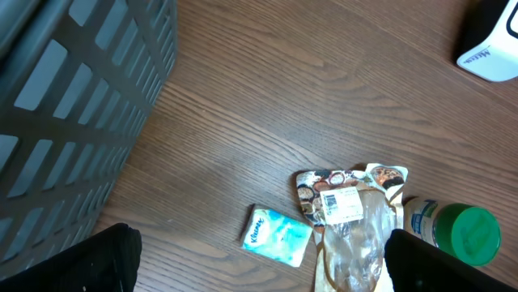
Set the gripper width for the glossy teal tissue pack: how wide is it (cm)? Round it. Leave out the unit. 5
What's the camera depth reading for the green-lidded jar (cm)? Round it. Leave out the unit. 29
closer one? the glossy teal tissue pack / the grey basket grey basket
I'm curious how long the glossy teal tissue pack is. Answer in cm. Round it. Leave out the unit. 7
Work out how far the grey basket at column 89, row 49 is from the green-lidded jar at column 457, row 226. Answer in cm. Round it. Leave out the unit. 37
